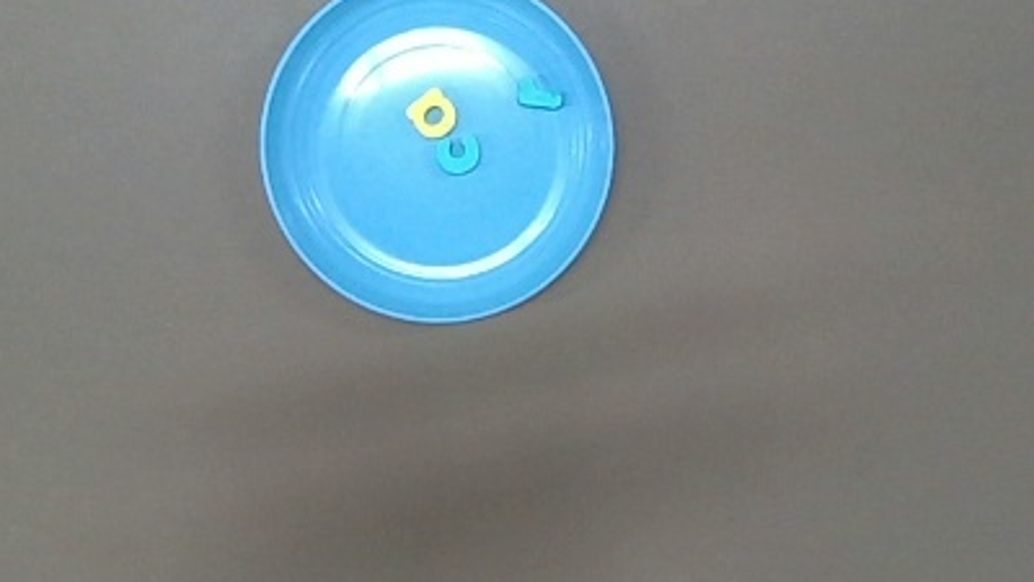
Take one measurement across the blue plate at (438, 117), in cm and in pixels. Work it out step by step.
Actual size ~ 19.6 cm
Edge pixels: (262, 146), (613, 146)
Size in the image = 613 - 262 = 351 px
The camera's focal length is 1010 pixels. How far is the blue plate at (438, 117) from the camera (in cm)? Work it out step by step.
Distance from the camera = focal length * actual size / size in the image = 1010 * 19.6 / 351 = 56.4 cm
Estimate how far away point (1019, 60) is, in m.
0.584
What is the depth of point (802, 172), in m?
0.591
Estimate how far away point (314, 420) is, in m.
0.607
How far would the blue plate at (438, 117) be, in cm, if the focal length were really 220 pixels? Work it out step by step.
Distance from the camera = focal length * actual size / size in the image = 220 * 19.6 / 351 = 12.3 cm
